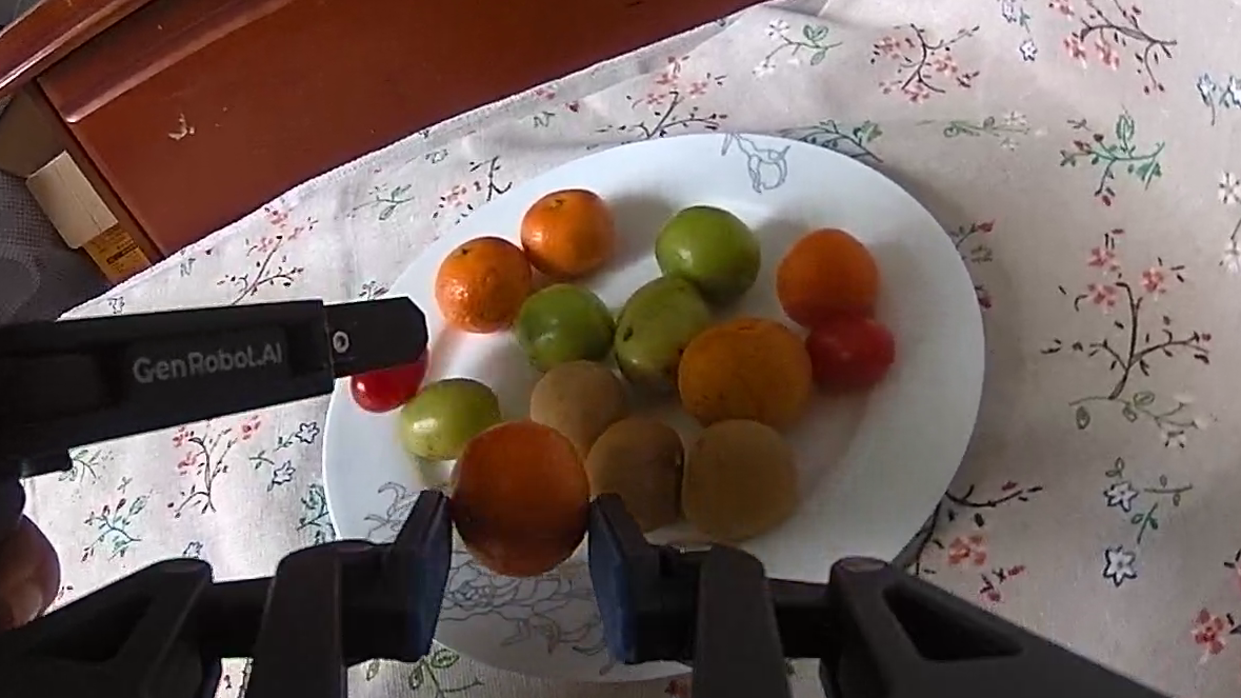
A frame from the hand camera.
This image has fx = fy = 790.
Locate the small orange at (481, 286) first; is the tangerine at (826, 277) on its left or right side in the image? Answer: Right.
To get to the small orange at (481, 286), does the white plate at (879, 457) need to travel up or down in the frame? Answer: Up.
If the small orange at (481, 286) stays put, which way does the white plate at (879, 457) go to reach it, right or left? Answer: Left.
